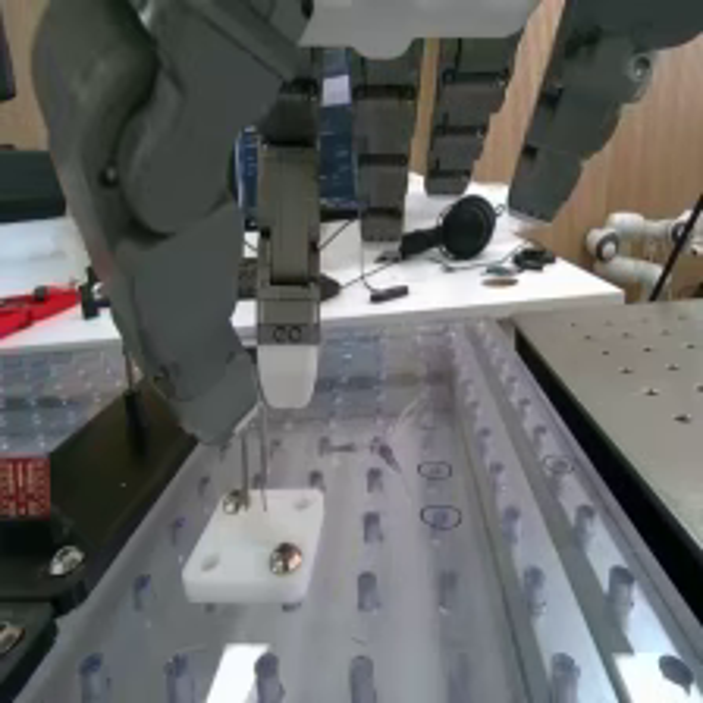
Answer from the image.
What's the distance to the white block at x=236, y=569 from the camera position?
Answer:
0.132 m
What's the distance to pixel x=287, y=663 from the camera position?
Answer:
0.112 m
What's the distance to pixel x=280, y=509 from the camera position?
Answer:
0.154 m
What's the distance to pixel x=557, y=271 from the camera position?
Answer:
0.743 m
